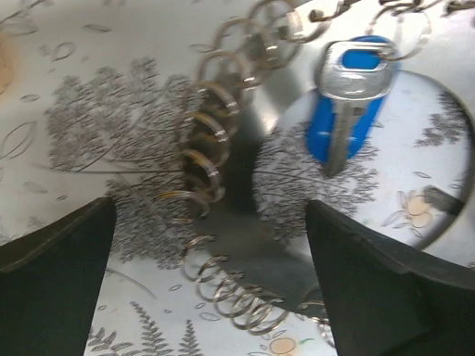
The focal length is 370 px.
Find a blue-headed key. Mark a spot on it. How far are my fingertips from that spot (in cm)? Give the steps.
Where the fingertips would meet: pixel (209, 207), depth: about 14.9 cm
Blue-headed key: pixel (354, 77), depth: about 12.6 cm
Ahead = object depth - fingertip depth = 12.6 - 14.9 = -2.3 cm
Right of the fingertips: about 5.1 cm
Down from the fingertips: about -4.8 cm
Straight-line distance = sqrt(ahead^2 + right^2 + down^2) = sqrt((-2.3)^2 + 5.1^2 + (-4.8)^2) = 7.4 cm
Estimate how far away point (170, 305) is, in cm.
17.2
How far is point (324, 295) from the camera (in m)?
0.12
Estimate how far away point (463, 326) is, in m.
0.06
